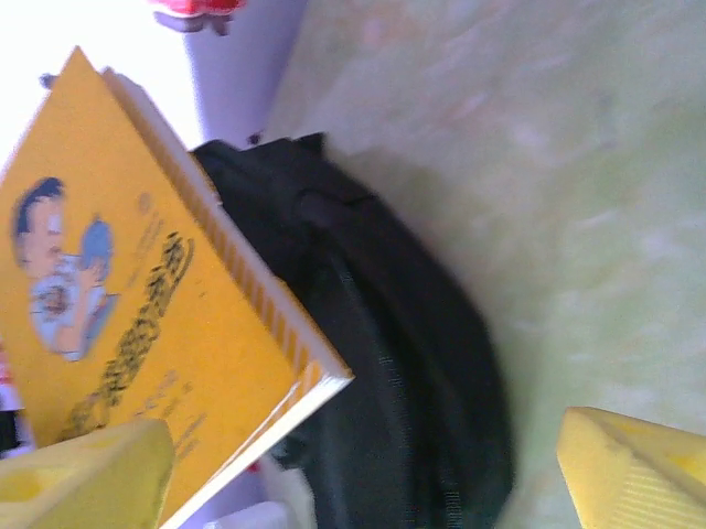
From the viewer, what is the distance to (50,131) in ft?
0.710

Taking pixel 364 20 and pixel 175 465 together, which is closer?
pixel 175 465

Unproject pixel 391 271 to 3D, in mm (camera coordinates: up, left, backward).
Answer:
(-4, -19, -240)

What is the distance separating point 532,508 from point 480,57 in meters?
0.255

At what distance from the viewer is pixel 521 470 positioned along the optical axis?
242 millimetres

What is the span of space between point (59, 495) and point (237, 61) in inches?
20.07

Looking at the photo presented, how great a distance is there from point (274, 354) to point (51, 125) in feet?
0.588

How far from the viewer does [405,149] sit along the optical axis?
307 mm

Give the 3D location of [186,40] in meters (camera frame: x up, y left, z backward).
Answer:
(0.238, 0.178, -0.449)

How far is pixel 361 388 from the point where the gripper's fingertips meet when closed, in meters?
0.175

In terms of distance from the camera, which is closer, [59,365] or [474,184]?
[59,365]

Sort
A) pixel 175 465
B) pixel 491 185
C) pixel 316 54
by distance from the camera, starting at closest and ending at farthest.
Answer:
pixel 175 465, pixel 491 185, pixel 316 54

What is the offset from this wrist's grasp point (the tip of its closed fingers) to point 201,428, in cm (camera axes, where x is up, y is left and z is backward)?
(-2.3, 5.8, -6.2)

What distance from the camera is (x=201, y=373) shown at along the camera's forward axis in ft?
0.515

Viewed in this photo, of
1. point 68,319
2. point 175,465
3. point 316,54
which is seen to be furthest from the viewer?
point 316,54

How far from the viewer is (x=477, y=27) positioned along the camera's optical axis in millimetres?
241

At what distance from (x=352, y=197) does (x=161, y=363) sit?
16.7 cm

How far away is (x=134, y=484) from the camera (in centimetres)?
8.0

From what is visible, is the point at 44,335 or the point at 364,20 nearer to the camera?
the point at 44,335

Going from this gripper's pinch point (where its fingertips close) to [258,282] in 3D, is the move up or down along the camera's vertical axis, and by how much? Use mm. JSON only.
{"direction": "up", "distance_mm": 30}

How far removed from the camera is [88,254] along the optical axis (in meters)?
0.195

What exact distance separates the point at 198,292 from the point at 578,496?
0.133 metres

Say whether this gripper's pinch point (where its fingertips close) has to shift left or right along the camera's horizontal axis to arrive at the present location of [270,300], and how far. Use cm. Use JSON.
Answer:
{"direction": "left", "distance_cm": 3.1}

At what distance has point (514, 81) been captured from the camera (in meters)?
0.222

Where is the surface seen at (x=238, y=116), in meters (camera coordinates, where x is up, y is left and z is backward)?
(0.196, 0.154, -0.563)

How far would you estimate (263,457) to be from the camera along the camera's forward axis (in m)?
0.719

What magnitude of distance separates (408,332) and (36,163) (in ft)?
0.694
